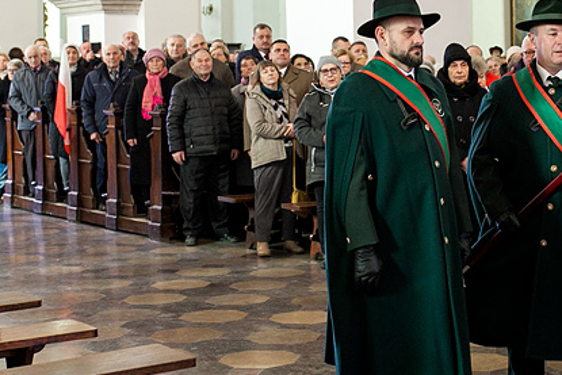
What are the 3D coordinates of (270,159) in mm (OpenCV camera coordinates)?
(-77, -215, 8935)

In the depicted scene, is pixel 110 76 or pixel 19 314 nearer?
pixel 19 314

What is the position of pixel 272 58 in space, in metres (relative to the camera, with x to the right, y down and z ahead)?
(-0.06, -1.04, 9.54)

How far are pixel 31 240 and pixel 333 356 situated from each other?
21.6ft

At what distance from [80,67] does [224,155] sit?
3.19 m

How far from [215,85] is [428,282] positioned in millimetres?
5803

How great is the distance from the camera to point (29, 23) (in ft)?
57.1

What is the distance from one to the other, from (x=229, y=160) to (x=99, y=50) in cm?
345

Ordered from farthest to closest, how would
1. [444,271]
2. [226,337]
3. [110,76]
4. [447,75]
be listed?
[110,76] > [447,75] > [226,337] > [444,271]

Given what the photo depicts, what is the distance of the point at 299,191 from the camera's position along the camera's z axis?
9151 mm

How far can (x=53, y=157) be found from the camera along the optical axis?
40.6 feet

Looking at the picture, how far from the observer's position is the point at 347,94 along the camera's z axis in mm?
4217

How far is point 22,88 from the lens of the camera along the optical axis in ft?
43.0

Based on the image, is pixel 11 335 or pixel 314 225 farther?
pixel 314 225

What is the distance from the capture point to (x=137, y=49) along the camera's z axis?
12356mm

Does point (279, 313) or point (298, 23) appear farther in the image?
point (298, 23)

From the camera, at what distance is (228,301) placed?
287 inches

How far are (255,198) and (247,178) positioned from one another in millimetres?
741

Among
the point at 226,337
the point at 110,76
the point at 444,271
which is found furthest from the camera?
the point at 110,76

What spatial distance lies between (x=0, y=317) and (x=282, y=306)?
159 cm

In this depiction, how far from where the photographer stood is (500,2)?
58.9 feet

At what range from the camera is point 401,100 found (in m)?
4.22

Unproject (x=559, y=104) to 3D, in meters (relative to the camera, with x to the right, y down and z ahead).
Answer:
(1.07, -0.32, 4.46)
